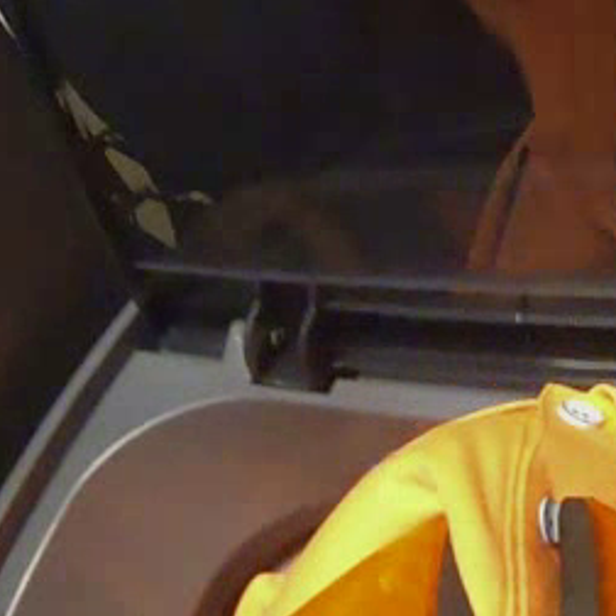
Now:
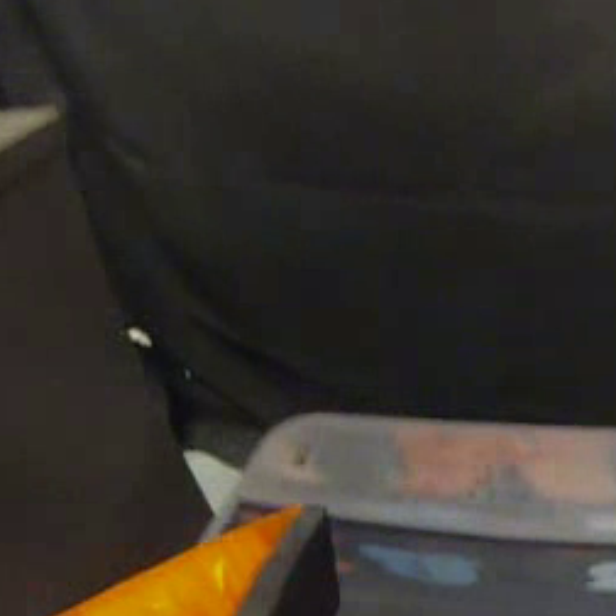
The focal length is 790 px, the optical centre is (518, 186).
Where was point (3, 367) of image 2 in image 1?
out of view
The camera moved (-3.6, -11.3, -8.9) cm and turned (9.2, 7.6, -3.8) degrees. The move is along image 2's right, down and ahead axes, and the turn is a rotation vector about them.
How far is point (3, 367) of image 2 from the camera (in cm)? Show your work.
In image 1: out of view, so can't triangulate
Depth ~ 24.7 cm
